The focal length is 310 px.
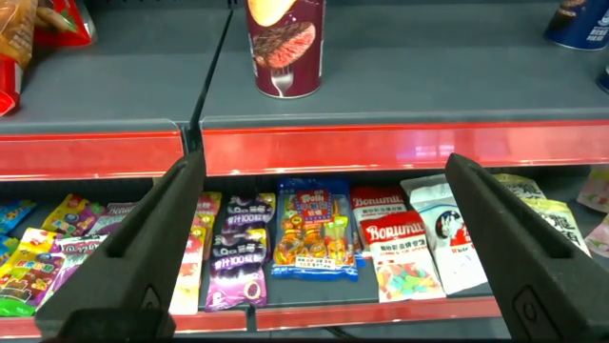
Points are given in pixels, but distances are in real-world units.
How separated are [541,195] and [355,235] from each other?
0.46 m

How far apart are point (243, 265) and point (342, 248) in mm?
187

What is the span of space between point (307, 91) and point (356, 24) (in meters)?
0.20

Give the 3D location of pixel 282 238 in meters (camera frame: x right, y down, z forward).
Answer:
(-0.042, 0.118, 0.596)

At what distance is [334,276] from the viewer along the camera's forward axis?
1.846 feet

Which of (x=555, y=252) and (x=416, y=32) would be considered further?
(x=416, y=32)

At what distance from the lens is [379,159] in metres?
0.26

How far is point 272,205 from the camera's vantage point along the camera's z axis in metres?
0.65

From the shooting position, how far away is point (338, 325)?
56.2cm

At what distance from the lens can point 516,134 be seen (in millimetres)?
263

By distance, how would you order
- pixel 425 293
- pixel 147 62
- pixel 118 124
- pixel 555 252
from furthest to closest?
pixel 425 293 → pixel 147 62 → pixel 118 124 → pixel 555 252

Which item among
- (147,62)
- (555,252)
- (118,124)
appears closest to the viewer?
(555,252)

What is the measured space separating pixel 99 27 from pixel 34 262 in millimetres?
492

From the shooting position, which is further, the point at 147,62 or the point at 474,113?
the point at 147,62

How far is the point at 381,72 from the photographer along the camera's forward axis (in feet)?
1.04

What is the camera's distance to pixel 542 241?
0.08m

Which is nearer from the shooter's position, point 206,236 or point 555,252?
point 555,252

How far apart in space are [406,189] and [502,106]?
40.2 cm

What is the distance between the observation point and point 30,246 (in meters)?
0.61

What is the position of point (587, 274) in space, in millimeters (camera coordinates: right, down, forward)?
(67, 23, 73)

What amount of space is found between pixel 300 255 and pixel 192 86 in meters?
0.38

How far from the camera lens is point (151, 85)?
0.972 ft

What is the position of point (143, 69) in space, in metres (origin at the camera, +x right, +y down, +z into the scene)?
(-0.168, -0.112, 0.322)
